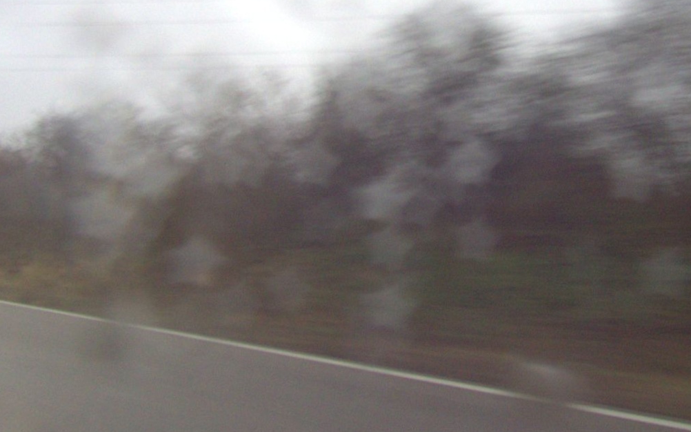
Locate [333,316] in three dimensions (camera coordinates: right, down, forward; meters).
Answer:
(-0.17, 1.65, 11.71)

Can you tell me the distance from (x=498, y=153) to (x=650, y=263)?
5714 millimetres

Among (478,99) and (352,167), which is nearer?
(478,99)

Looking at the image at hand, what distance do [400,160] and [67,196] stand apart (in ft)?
55.8

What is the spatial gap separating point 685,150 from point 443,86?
5.35 m

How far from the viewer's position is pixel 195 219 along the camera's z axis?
19.5 m

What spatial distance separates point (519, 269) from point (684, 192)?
2687mm

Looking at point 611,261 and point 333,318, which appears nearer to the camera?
point 611,261

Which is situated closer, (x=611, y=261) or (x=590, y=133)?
(x=611, y=261)

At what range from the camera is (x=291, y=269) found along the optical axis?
1459 cm

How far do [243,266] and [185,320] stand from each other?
178 inches

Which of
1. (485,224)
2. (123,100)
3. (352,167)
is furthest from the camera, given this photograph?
(123,100)

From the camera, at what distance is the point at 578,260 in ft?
32.6

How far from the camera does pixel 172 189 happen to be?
22441 mm

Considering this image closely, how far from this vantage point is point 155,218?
68.4 ft

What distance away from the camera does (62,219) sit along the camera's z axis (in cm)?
2731

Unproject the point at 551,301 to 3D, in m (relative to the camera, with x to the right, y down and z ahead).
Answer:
(2.96, 1.20, 9.60)

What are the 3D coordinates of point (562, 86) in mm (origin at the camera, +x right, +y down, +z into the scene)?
(3638, -2105, 11207)

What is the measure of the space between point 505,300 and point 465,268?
1.36 metres

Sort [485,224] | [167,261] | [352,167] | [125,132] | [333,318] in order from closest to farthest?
[333,318] → [485,224] → [352,167] → [167,261] → [125,132]

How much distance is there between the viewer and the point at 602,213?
10255 millimetres

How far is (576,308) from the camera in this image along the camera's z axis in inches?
363

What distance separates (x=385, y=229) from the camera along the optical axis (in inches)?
541
